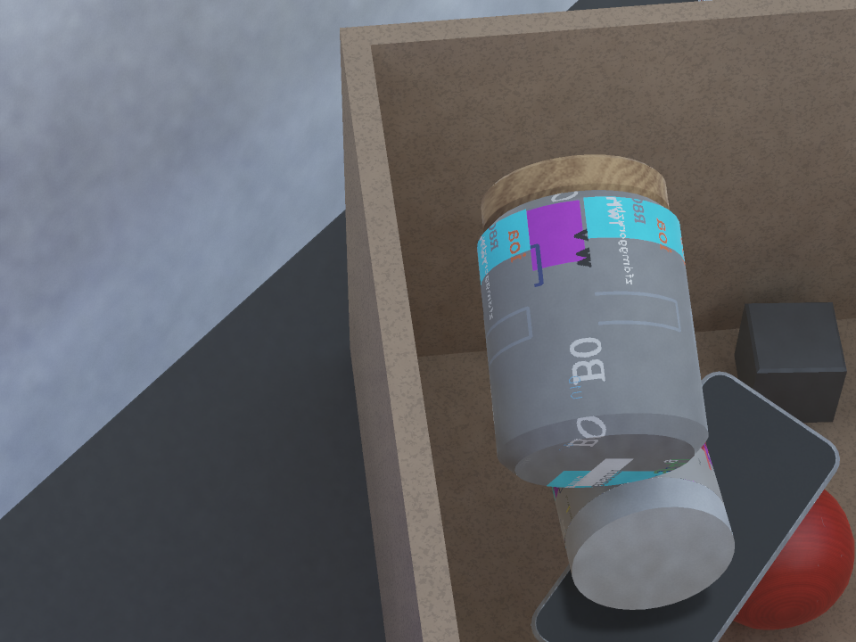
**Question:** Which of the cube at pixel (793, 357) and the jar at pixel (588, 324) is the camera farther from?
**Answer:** That would be the cube.

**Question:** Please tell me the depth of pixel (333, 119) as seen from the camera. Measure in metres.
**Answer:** About 1.195 m from the camera.

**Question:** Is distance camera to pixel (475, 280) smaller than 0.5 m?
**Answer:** No.

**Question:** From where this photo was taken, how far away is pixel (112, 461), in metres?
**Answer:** Its depth is about 0.978 m.

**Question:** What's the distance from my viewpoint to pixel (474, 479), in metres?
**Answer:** The camera is 0.970 m from pixel (474, 479).

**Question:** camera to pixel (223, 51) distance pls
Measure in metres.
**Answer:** Estimated at 1.061 m.

